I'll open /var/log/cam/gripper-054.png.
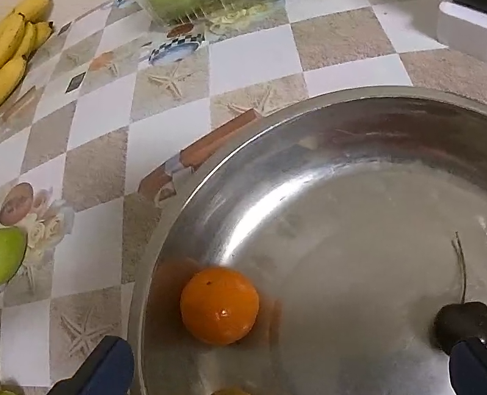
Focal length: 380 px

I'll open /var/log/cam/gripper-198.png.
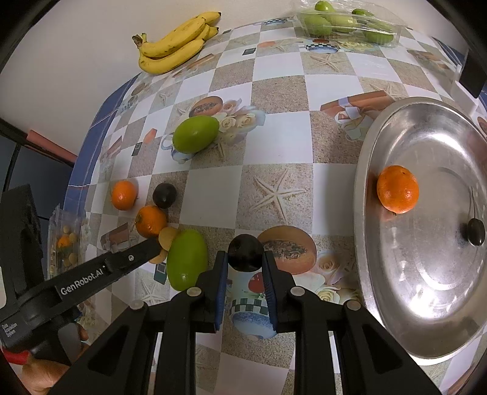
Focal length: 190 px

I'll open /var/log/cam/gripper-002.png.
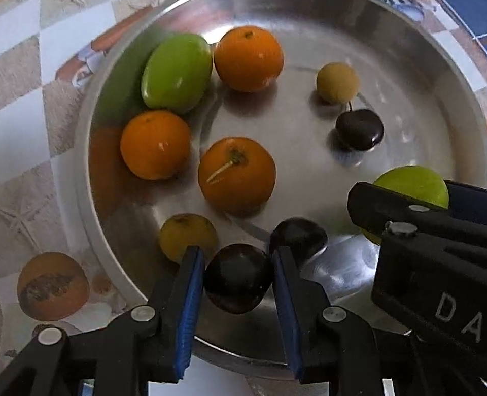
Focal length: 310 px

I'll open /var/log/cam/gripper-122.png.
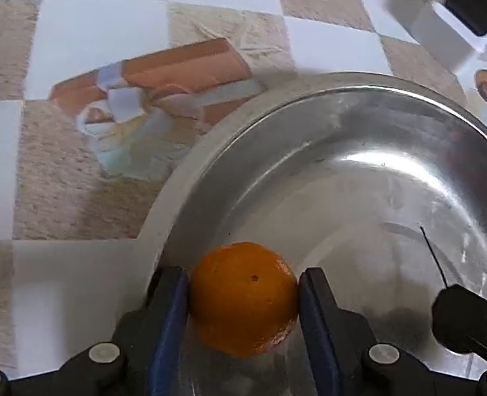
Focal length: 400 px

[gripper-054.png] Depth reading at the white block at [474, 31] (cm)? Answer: Estimated at 19.0 cm.
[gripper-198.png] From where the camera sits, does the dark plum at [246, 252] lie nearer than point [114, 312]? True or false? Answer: true
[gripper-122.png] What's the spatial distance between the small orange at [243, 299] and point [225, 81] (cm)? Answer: I get 10.7 cm.
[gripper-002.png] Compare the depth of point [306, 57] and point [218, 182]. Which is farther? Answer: The farther one is point [306, 57].
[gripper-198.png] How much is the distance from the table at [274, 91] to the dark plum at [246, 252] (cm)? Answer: It comes to 17.8 cm.
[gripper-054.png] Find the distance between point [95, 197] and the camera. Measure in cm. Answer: 25.2 cm, roughly.
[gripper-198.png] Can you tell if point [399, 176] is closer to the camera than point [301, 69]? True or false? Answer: true
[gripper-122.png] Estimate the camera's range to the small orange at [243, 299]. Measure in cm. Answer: The depth is 11.3 cm.
